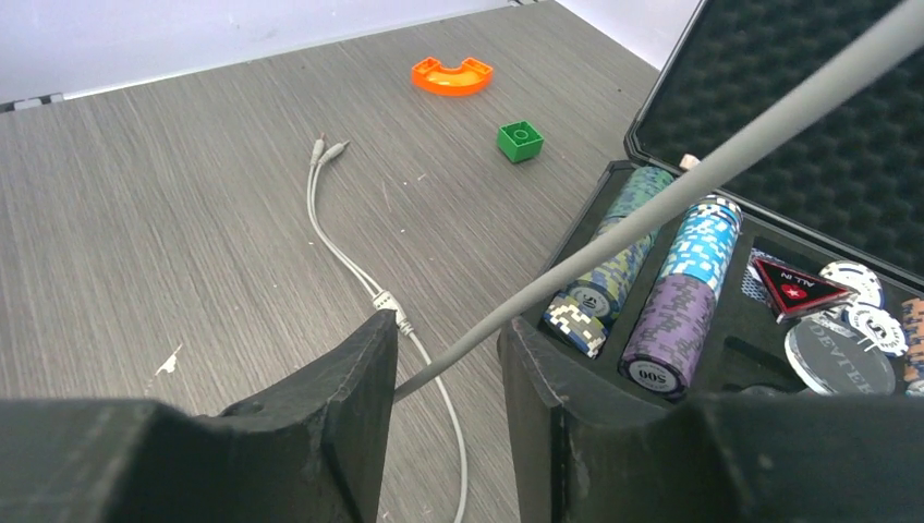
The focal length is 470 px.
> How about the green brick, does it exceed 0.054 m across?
nope
